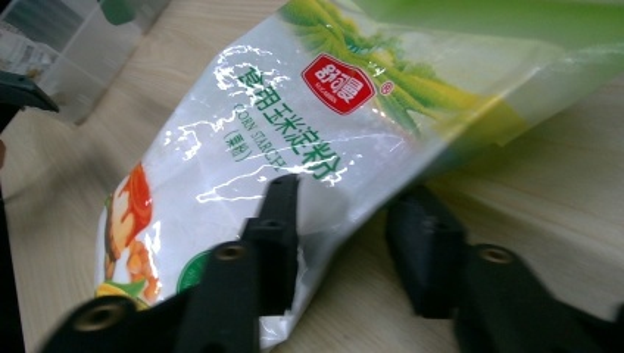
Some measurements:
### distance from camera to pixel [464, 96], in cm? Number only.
8.4

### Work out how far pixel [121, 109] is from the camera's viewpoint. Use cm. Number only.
31.9

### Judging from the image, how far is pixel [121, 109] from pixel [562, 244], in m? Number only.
0.359

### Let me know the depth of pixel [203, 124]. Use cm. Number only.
12.9

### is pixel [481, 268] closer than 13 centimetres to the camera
Yep.

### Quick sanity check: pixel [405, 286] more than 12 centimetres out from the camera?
Nope.

